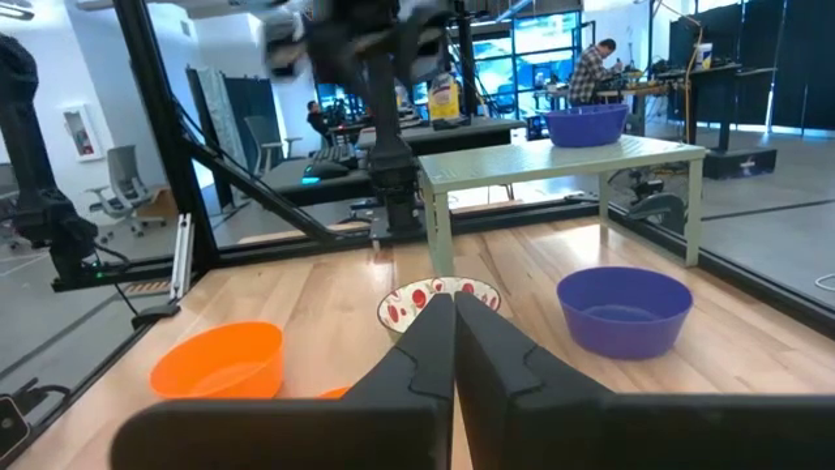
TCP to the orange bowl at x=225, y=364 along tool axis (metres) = 0.273
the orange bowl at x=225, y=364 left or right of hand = left
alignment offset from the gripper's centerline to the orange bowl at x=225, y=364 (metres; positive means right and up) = -0.209, -0.225
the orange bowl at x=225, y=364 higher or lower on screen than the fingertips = lower
